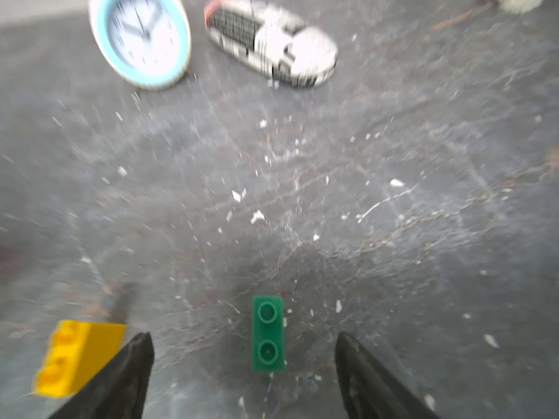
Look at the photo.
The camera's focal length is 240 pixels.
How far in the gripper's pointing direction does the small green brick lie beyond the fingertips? Approximately 1.5 centimetres.
